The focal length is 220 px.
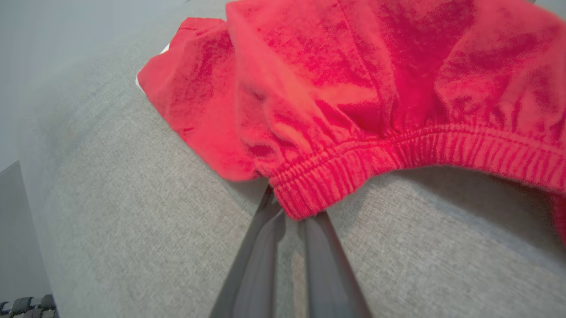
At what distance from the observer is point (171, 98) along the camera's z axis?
158mm

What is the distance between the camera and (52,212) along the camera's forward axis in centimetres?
16.7

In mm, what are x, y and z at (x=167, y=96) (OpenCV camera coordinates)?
(-84, -46, 160)

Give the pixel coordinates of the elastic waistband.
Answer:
[318,186]

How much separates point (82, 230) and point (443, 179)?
232 millimetres

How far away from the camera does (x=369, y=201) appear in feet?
0.379

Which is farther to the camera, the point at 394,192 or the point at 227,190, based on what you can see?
the point at 227,190

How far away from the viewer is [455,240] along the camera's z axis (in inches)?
3.88

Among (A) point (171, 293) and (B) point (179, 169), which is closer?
(A) point (171, 293)

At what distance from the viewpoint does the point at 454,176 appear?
111 mm

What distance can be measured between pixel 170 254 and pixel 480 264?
154 mm

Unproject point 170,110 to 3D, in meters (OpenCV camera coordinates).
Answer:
(-0.082, -0.036, 0.159)

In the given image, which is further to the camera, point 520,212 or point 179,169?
point 179,169

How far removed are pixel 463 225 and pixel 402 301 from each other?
0.154ft

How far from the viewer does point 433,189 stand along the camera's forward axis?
0.111 meters

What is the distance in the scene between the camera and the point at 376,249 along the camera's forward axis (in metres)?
0.103

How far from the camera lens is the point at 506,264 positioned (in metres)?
0.090
